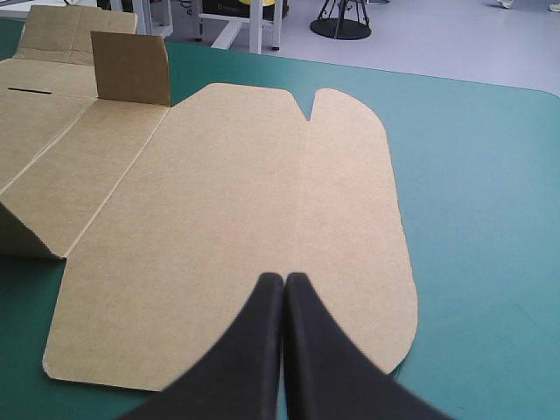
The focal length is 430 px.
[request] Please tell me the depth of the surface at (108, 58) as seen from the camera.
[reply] 512 mm
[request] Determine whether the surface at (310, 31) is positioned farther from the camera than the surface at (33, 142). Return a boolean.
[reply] true
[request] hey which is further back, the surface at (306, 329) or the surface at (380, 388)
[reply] the surface at (306, 329)
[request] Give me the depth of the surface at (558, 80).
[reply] 2800 mm
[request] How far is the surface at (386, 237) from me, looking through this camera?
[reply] 396 mm
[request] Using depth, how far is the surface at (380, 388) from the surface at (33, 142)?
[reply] 485 mm
